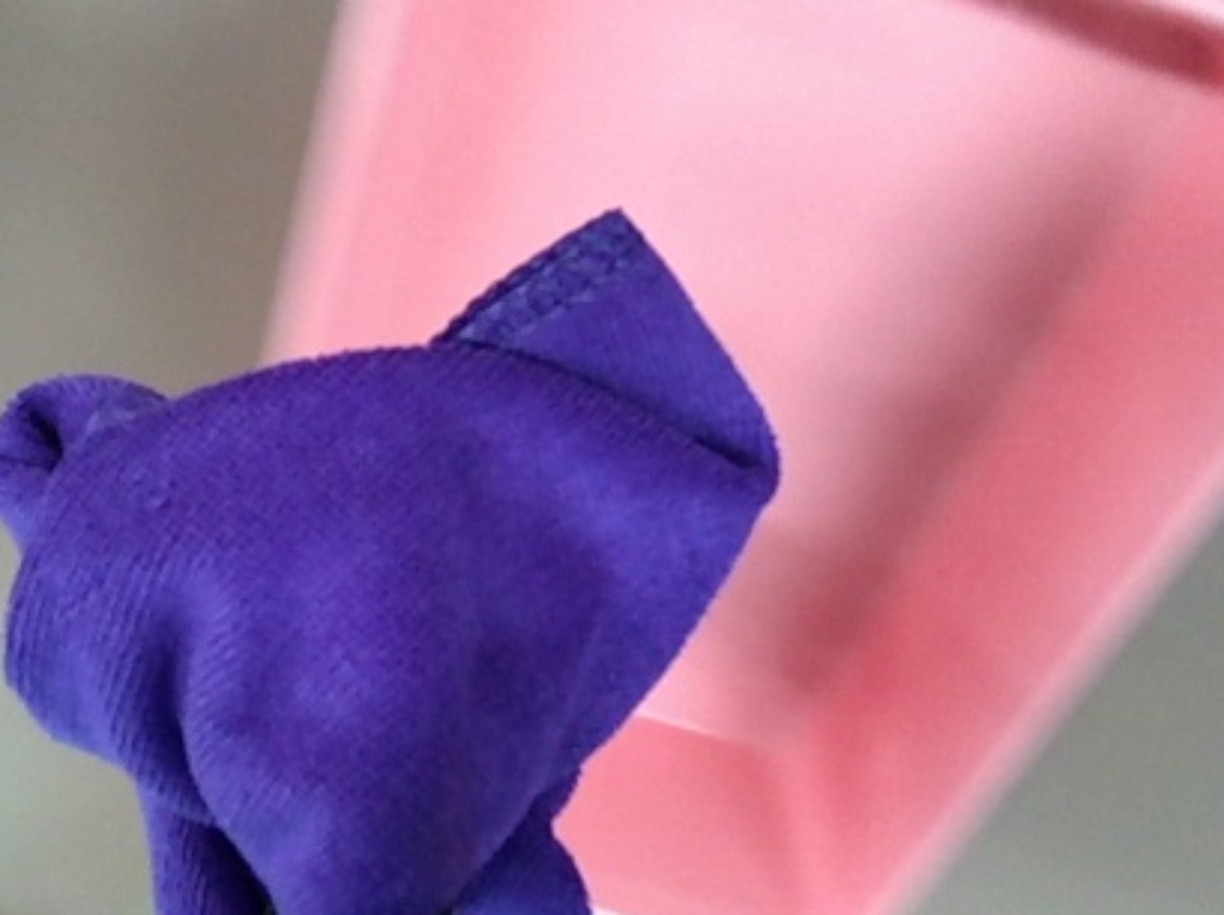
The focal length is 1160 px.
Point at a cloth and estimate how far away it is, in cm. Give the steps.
Position in the image: (348, 596)
Edge pixels: (145, 821), (777, 462)
Size in the image = sqrt((777 - 145)^2 + (821 - 462)^2) = 727 px
Real size ≈ 9.7 cm
Depth = focal length * real size / size in the image = 1160 * 9.7 / 727 = 15.5 cm
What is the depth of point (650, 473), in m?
0.15
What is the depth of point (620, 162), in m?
0.36
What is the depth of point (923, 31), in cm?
33.4
